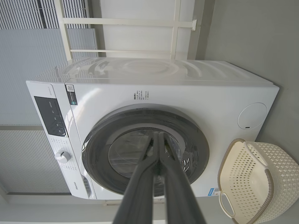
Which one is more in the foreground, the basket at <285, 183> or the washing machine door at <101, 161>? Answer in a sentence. Comparing the basket at <285, 183> with the washing machine door at <101, 161>, the nearer to the camera is the basket.
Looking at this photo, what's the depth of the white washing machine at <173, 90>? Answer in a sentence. The distance from the camera to the white washing machine at <173, 90> is 44.3cm.
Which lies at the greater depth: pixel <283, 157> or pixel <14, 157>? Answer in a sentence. Comparing pixel <283, 157> with pixel <14, 157>, the object at greater depth is pixel <14, 157>.
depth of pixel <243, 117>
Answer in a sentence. The picture puts pixel <243, 117> at a depth of 50.3cm.
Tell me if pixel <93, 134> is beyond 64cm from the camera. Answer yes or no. no
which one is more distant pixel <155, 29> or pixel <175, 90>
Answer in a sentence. Between pixel <155, 29> and pixel <175, 90>, the object deeper in the scene is pixel <155, 29>.
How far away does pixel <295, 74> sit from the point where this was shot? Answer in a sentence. Along the camera's viewing axis, pixel <295, 74> is 40.9cm out.
